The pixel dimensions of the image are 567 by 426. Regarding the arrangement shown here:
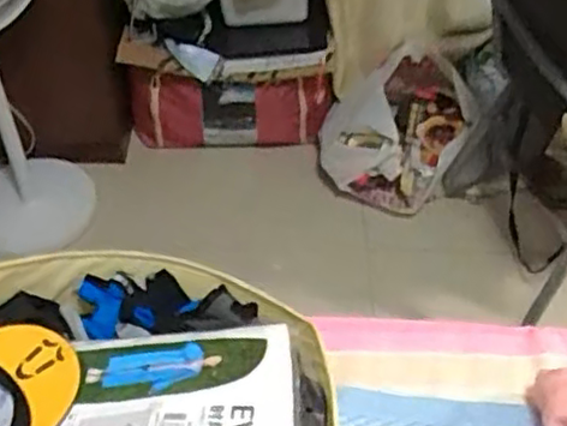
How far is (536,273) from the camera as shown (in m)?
1.649

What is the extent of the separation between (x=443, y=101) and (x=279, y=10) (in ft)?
1.439

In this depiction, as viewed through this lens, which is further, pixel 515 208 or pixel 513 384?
pixel 515 208

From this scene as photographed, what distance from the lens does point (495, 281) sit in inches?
76.27

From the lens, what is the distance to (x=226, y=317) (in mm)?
731

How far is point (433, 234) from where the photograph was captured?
1.926m

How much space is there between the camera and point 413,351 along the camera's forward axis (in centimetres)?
97.1

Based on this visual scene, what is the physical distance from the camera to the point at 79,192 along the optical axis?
1890 mm

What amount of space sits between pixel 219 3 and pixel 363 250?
0.738 meters

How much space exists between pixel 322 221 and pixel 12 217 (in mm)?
792

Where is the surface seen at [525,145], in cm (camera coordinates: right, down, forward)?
(51.4, -14.5, 173.2)

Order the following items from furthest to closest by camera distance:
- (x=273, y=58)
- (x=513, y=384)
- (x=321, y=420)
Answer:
(x=273, y=58), (x=513, y=384), (x=321, y=420)

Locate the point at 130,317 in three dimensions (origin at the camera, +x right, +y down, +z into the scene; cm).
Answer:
(-15.3, 10.5, 78.5)

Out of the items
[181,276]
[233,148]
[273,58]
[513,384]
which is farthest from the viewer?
[233,148]

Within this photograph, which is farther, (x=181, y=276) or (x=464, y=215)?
(x=464, y=215)

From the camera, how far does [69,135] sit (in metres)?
1.999

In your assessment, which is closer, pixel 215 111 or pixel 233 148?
pixel 215 111

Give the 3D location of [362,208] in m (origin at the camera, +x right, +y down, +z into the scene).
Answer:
(0.196, -0.013, 2.012)

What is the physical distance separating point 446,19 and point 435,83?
14.9cm

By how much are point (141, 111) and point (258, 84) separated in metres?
0.319

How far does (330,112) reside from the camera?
193.0 centimetres

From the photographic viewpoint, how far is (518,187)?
1837 mm

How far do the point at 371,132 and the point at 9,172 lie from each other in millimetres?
879
